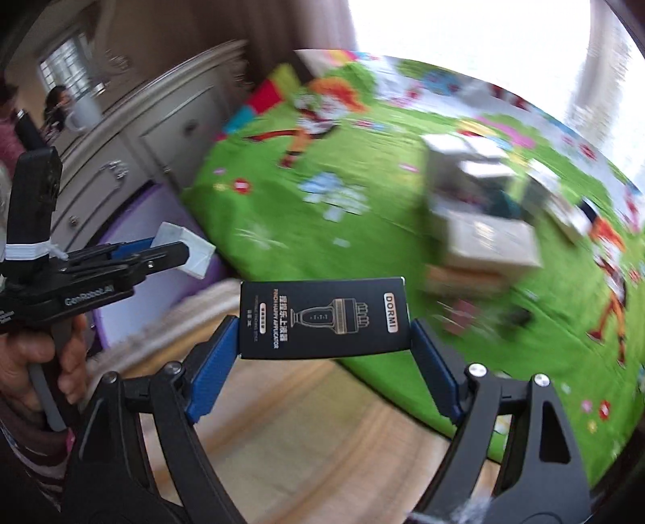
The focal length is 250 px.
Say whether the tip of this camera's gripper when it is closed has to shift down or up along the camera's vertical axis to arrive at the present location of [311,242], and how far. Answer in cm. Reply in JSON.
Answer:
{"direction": "up", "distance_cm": 4.6}

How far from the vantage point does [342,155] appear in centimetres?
36.5

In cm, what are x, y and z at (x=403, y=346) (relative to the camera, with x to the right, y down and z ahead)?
(3.6, 4.5, 10.6)

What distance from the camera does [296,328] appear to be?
107 millimetres

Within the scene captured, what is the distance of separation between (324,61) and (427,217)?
400mm

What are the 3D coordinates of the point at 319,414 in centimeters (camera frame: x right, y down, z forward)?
(-0.5, 11.8, 15.1)

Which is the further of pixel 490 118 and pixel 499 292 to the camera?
pixel 490 118

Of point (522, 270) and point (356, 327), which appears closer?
point (356, 327)

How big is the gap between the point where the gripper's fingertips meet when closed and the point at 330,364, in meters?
0.096

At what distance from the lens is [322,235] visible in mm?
285

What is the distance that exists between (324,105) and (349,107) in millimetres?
55

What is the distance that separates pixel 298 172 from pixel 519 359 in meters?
0.371

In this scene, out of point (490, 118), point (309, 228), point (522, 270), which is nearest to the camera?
point (522, 270)

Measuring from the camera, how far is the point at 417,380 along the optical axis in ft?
0.607

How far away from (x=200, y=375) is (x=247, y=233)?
24.5 centimetres

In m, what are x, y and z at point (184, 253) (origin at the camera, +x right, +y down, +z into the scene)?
(-0.110, 0.002, 0.169)

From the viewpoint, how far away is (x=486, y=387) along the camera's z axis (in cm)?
5.7

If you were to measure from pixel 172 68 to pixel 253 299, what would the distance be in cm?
56.1

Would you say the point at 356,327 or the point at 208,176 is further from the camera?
the point at 208,176

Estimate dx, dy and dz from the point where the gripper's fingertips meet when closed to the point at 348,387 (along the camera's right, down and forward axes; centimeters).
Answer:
(1.8, 7.7, 5.4)

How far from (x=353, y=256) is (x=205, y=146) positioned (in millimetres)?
506

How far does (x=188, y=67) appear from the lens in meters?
0.362

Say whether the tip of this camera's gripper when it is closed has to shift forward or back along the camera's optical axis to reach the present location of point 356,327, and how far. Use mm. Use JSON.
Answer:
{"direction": "back", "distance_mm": 20}

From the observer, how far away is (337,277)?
0.253m

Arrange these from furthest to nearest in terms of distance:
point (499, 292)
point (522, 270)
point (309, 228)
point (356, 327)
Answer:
point (309, 228) > point (499, 292) > point (522, 270) > point (356, 327)

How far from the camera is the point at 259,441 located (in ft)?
0.406

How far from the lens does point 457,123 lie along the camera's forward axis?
394mm
